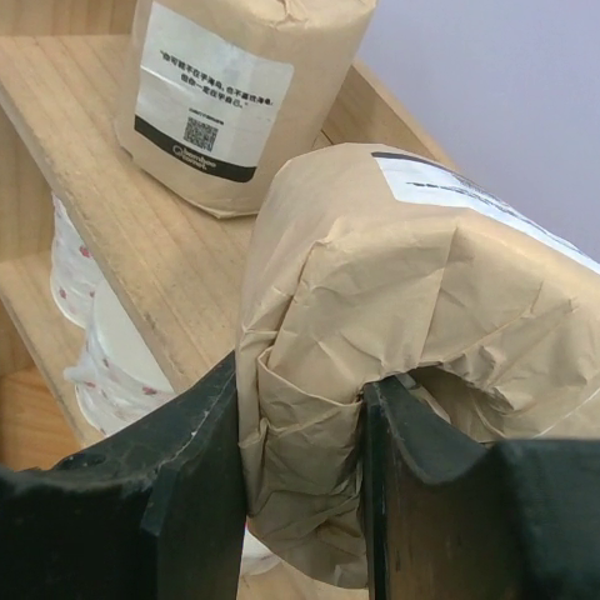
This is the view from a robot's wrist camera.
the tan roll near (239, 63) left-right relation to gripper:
left
